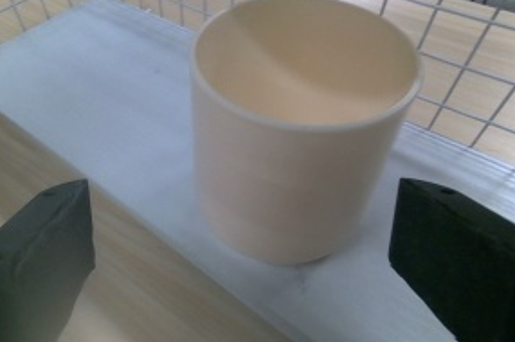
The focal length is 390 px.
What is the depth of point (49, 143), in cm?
24.3
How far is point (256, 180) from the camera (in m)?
0.139
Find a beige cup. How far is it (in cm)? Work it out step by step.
Pixel: (307, 65)
Edge pixels: (228, 243), (336, 0)
Size in the image = sqrt((336 - 228)**2 + (243 - 0)**2) = 266 px
Real size ~ 11.4 cm
Distance = focal length * real size / size in the image = 390 * 11.4 / 266 = 16.7 cm
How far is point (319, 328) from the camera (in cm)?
16.6
